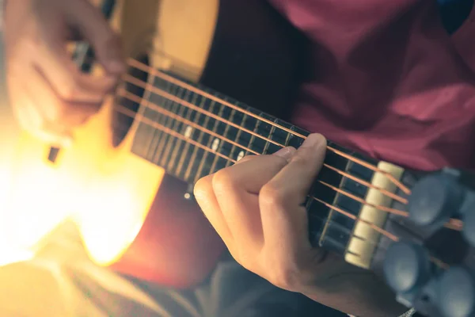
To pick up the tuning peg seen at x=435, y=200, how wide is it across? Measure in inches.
0.9 inches
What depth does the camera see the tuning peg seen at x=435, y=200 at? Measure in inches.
9.2 inches
